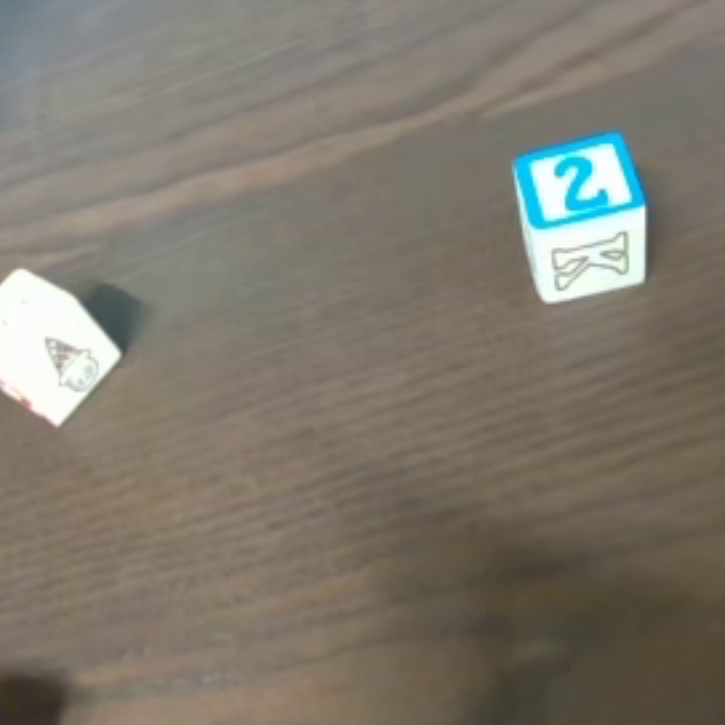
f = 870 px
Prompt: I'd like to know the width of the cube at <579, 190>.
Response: Close to 3.0cm.

